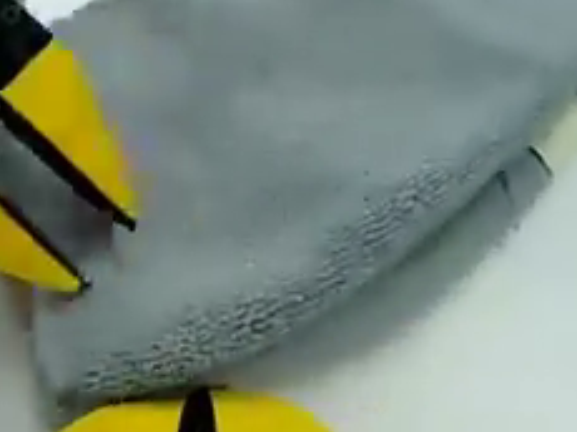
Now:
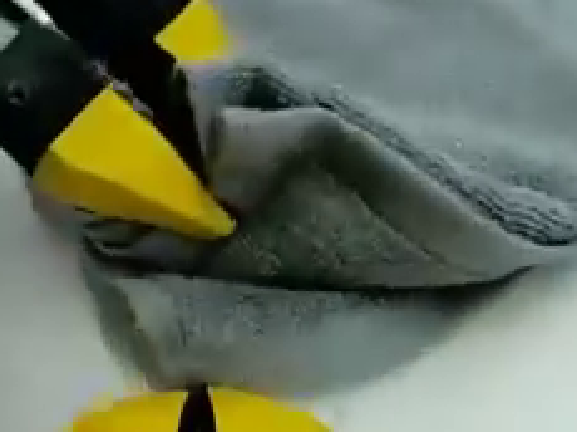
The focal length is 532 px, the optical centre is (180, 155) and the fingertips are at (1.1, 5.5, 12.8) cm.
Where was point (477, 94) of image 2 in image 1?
[379, 71]
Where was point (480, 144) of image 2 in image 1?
[378, 121]
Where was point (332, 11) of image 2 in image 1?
[241, 7]
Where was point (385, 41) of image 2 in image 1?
[290, 30]
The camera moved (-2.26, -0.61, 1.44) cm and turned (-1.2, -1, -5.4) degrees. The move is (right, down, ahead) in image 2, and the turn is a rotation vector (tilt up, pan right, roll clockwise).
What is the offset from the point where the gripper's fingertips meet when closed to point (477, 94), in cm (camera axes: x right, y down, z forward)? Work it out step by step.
Match in image 1: (379, 71)
Lens distortion: too large to triangulate
Estimated depth ≈ 15.2 cm
Right of the camera ≈ 9.6 cm
Down from the camera ≈ -2.0 cm
Offset = (right, down, depth) - fingertips = (9.6, -2.0, 15.2) - (1.1, 5.5, 12.8) = (8.5, -7.5, 2.4) cm
If I closed now, would that point be between the fingertips? no
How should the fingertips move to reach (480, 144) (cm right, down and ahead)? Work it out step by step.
Match in image 1: (378, 121)
Lens distortion: too large to triangulate
Estimated depth ≈ 13.7 cm
Right of the camera ≈ 8.7 cm
Down from the camera ≈ -0.3 cm
Offset = (right, down, depth) - fingertips = (8.7, -0.3, 13.7) - (1.1, 5.5, 12.8) = (7.6, -5.8, 0.9) cm
If I closed now, would that point be between the fingertips? no
